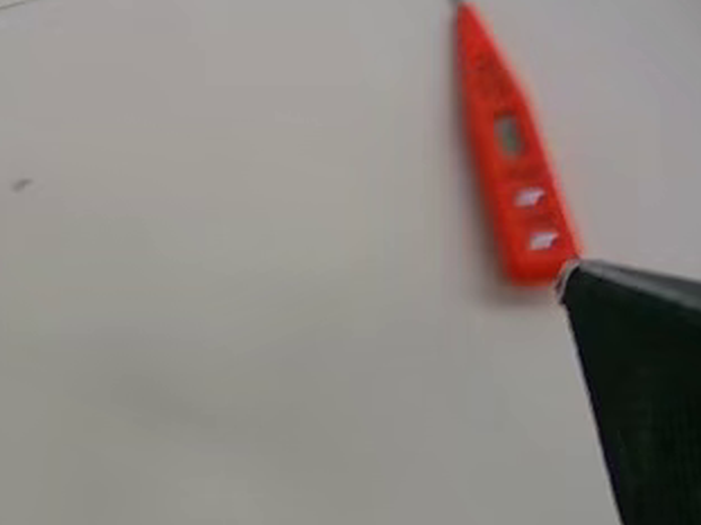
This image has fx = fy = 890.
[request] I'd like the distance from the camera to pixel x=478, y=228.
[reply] approx. 25.2 centimetres
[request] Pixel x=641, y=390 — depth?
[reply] approx. 8.7 centimetres
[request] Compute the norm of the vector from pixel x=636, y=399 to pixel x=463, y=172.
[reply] approx. 18.4 centimetres
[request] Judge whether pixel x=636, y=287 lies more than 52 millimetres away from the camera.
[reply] yes
